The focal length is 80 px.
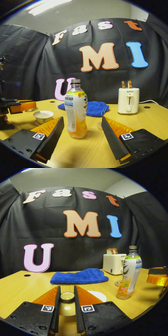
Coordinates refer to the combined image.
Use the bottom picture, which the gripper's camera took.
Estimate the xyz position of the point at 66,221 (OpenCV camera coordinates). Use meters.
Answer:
(-0.162, -0.348, 0.662)

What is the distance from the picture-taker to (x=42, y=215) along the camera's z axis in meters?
0.60

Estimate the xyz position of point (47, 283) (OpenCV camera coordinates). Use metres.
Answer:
(-0.207, 0.215, 0.367)

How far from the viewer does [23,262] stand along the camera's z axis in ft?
1.79

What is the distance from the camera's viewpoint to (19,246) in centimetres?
52.8

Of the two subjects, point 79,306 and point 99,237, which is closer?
point 79,306

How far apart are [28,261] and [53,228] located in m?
0.43

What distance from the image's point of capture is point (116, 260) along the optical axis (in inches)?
21.56

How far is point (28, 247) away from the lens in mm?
575

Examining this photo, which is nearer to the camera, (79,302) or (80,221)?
(79,302)

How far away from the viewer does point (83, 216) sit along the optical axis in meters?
0.71

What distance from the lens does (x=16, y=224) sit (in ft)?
1.63

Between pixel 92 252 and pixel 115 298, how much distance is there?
56.5 cm

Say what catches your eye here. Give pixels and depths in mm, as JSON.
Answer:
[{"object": "lid", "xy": [67, 296], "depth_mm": 105}]

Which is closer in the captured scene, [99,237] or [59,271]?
[59,271]

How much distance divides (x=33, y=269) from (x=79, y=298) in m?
0.65

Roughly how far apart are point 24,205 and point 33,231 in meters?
0.47

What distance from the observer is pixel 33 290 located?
0.25 meters
